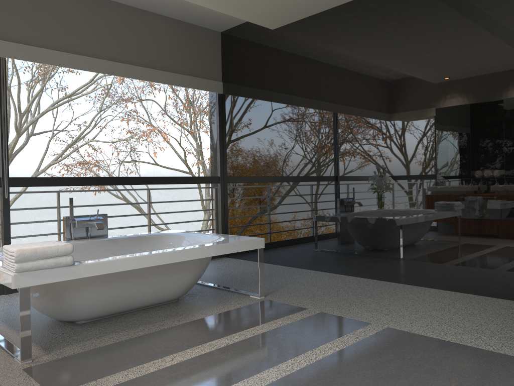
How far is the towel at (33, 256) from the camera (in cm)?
262.8
